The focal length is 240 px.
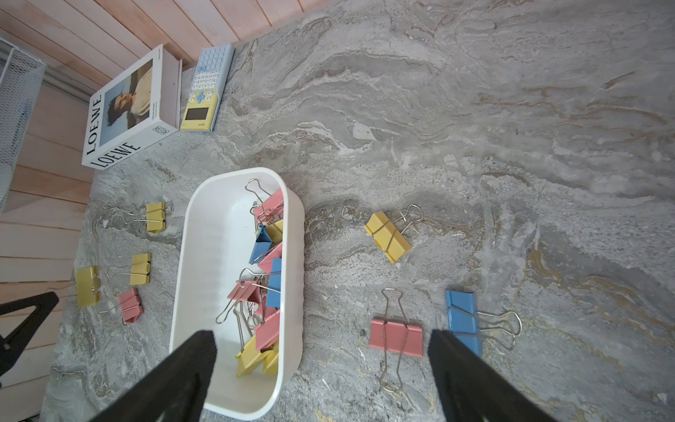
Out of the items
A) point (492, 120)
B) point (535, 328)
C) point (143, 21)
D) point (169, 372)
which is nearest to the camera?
point (169, 372)

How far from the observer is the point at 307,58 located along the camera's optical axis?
0.376 m

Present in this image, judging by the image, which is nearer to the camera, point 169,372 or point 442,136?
point 169,372

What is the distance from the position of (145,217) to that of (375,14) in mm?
530

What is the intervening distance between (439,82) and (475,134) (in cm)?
7.5

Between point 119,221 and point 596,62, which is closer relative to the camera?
point 596,62

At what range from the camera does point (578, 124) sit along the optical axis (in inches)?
8.74

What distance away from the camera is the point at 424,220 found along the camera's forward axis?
26.1 cm

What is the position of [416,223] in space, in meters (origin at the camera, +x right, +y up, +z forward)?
(0.103, -0.016, 0.264)

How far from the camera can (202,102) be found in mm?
440

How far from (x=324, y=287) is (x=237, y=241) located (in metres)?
0.155

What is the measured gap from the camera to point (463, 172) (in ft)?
0.834

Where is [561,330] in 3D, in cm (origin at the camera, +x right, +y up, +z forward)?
(20.3, -9.8, 20.1)

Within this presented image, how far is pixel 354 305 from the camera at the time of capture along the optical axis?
274 mm

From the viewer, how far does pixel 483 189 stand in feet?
0.798

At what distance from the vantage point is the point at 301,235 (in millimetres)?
294

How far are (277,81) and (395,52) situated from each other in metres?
0.189

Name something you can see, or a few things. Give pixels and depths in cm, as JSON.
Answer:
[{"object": "desk", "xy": [475, 146], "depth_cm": 25.4}]
